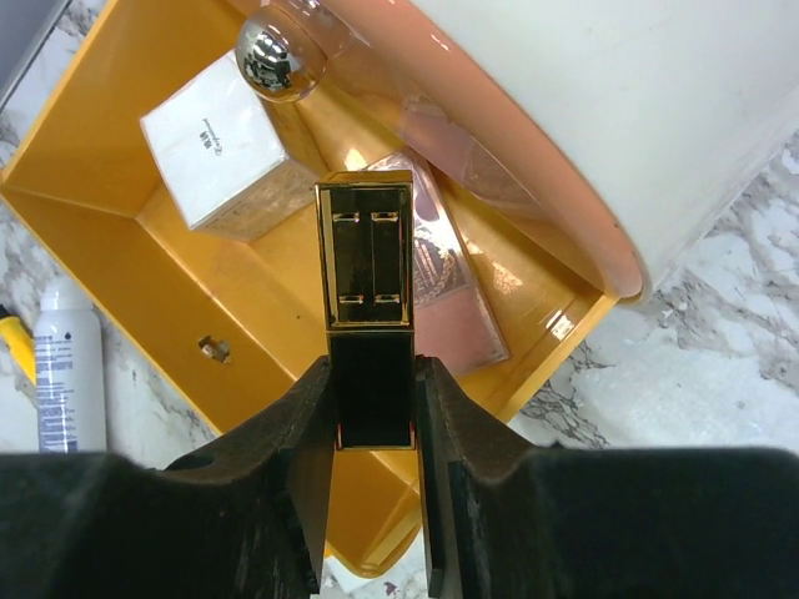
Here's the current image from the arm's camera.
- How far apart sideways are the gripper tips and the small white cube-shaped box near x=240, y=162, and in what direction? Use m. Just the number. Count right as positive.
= -0.061
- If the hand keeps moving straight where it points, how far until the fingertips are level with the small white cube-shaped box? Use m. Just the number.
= 0.092
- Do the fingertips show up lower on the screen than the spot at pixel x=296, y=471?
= no
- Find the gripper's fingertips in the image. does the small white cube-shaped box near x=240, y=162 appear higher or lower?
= higher
